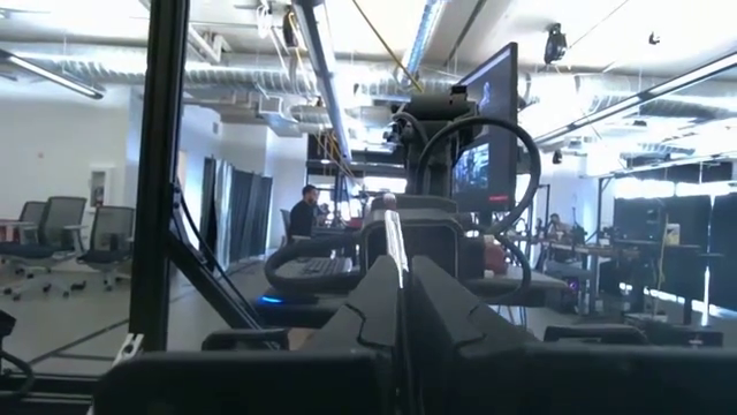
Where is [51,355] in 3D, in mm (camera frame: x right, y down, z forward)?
(-2108, 977, 2484)

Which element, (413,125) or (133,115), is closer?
(413,125)

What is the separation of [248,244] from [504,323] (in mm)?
5029

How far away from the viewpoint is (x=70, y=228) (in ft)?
12.79

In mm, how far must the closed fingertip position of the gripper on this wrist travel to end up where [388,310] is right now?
37

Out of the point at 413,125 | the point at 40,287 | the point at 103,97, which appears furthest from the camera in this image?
the point at 103,97

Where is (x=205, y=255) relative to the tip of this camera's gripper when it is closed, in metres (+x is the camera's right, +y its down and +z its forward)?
(-0.221, 0.041, 0.382)

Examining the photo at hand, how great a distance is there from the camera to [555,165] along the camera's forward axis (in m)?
4.62

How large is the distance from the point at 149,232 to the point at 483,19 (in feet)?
12.78

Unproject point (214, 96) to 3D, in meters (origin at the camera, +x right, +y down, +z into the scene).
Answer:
(-1.867, -1.410, 4.616)

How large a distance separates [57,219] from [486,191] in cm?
466.1

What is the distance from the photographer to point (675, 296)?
3589 mm

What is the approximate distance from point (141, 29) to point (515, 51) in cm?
425.6

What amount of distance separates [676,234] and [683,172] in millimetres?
741

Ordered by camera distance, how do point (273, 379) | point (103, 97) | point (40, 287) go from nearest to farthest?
point (273, 379)
point (40, 287)
point (103, 97)

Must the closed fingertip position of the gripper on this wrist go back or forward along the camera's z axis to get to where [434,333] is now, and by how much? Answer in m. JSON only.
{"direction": "back", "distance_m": 0.035}

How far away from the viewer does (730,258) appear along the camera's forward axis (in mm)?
3414

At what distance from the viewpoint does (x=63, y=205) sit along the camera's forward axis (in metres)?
3.95

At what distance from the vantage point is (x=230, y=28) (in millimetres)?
3780

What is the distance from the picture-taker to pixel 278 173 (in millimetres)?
4991

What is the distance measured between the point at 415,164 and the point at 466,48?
4232 mm

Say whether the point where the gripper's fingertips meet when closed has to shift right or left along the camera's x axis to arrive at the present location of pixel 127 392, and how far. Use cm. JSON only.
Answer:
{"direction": "left", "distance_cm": 3.3}

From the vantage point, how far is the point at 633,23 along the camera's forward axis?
11.219ft

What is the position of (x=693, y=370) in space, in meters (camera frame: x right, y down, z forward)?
(0.032, 0.015, 0.036)

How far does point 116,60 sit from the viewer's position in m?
4.02

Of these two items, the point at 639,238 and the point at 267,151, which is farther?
the point at 267,151

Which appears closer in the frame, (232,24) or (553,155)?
(232,24)
